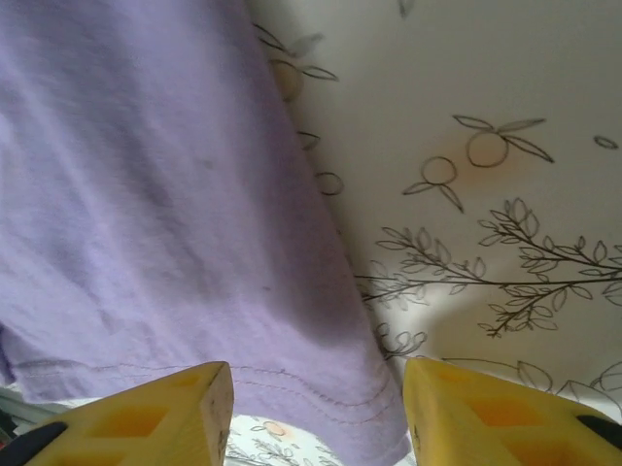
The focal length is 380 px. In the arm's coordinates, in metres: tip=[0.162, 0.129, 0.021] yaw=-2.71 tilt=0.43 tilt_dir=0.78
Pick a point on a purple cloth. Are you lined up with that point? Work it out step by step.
Purple cloth: at (169, 243)
Where the gripper would land: (332, 348)
Error right in the image: about -0.049 m
Error up in the image: about 0.020 m
Image right, in the arm's axes = (cos(yaw), sin(yaw)) = (cos(-2.71), sin(-2.71)) = (-0.908, -0.418)
Image up, in the arm's axes = (-sin(yaw), cos(yaw)) = (0.418, -0.908)
Move = error right * image right + error up * image up = -0.049 * (-0.908, -0.418) + 0.020 * (0.418, -0.908) = (0.053, 0.002) m
Goal = tip + move = (0.162, 0.129) + (0.053, 0.002) = (0.215, 0.131) m
Distance to move = sqrt(0.053^2 + 0.002^2) = 0.053 m
Lined up (within 0.02 m)? 0.053 >= 0.02, so no
